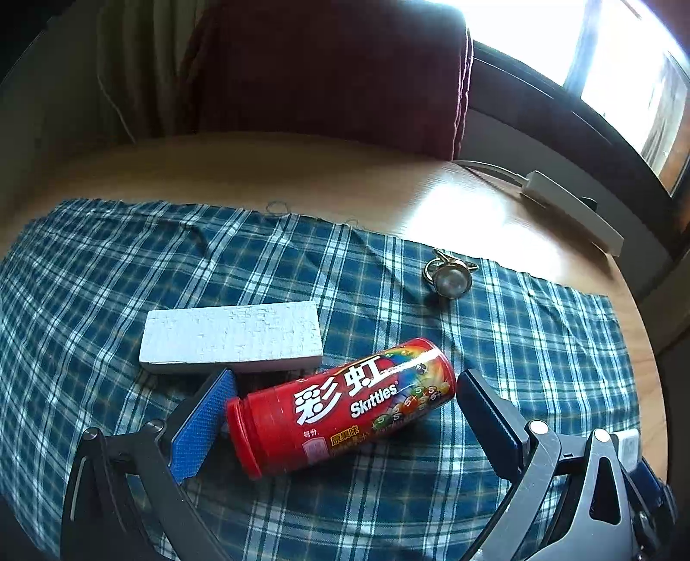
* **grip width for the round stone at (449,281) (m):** 0.025
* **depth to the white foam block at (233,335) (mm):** 110
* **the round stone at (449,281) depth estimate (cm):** 14.8
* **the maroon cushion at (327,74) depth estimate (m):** 0.262
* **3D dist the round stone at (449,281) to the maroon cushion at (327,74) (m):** 0.316
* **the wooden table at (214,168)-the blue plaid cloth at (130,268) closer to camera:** blue plaid cloth
